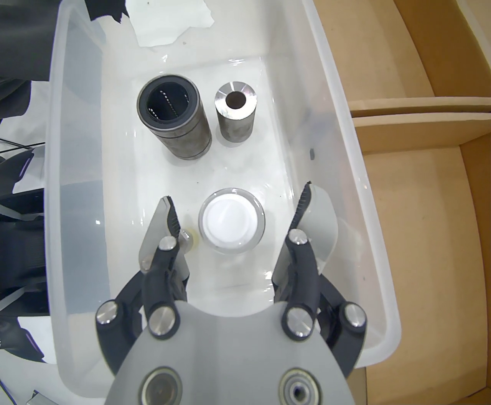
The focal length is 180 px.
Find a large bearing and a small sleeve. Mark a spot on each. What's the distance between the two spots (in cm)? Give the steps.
Large bearing: pixel (179, 126), depth: about 14.0 cm
Small sleeve: pixel (234, 118), depth: about 16.0 cm
Offset in the image plane: about 4.4 cm
Depth offset = 16.0 - 14.0 = 2.0 cm
Straight-line distance = sqrt(offset in the image plane^2 + depth offset^2) = sqrt(4.4^2 + 2.0^2) = 4.8 cm
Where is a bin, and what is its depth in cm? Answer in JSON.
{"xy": [337, 114], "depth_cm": 11.1}
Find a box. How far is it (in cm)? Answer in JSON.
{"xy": [422, 229], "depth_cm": 19.2}
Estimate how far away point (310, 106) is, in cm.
14.2
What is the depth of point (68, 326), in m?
0.10
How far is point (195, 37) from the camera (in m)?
0.19
